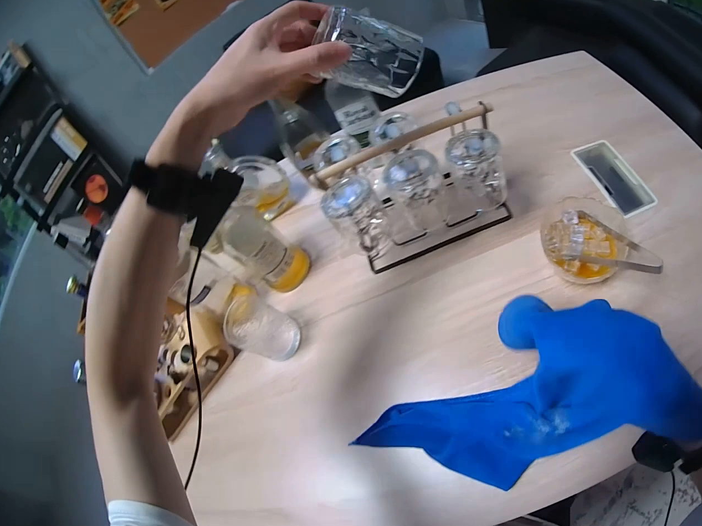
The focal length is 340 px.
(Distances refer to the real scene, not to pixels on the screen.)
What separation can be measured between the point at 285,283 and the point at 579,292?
449 mm

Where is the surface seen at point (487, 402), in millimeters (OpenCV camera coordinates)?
(153, 164, 351)

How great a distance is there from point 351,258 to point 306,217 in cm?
18.5

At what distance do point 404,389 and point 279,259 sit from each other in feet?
0.892

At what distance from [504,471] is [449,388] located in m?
0.129

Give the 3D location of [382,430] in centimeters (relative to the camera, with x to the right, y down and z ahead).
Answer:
(3.3, 21.2, 39.9)

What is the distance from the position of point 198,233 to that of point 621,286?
49.3cm

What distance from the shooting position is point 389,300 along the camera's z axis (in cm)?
48.3

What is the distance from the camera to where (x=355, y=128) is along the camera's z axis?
0.553m

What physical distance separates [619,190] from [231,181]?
1.790 feet

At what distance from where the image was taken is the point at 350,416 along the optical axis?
43.9 cm

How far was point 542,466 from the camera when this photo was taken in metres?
0.300

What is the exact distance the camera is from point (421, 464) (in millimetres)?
357

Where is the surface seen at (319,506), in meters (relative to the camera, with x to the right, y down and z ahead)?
(-0.063, 0.331, 0.386)

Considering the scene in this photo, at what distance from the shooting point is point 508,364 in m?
0.378

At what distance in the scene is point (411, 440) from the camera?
1.233 feet

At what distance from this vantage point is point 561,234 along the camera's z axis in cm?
40.4

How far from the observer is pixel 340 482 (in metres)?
0.392
